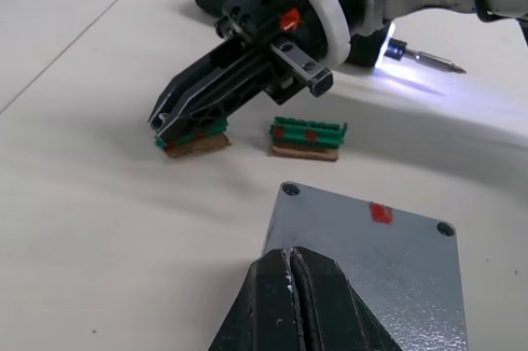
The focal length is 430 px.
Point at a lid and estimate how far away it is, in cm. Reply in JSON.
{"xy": [374, 262], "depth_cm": 15.5}
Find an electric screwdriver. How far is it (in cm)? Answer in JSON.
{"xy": [378, 52], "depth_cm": 32.5}
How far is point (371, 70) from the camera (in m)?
0.338
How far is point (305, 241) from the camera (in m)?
0.154
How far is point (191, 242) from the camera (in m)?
0.208
